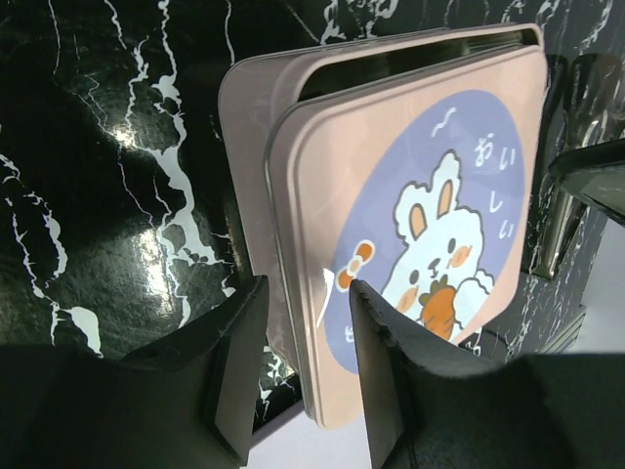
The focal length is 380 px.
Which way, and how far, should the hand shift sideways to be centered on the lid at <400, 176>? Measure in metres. Looks like 0.038 metres to the right.
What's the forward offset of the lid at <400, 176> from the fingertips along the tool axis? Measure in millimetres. The lid at <400, 176>: 42 millimetres.
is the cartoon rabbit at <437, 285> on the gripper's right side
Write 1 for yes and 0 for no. 1
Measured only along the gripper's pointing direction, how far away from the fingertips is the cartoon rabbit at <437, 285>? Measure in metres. 0.040 metres or so.
